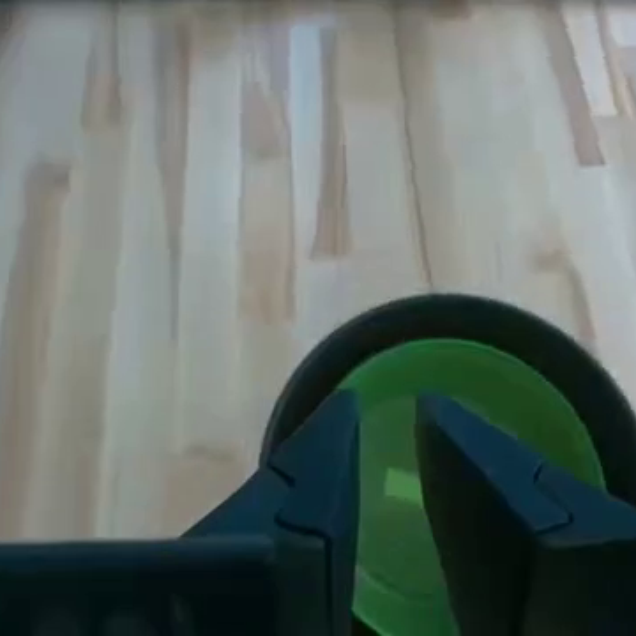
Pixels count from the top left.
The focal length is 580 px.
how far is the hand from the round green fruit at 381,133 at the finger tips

I can't see the round green fruit here.

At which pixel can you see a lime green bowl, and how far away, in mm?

511,400, 244 millimetres

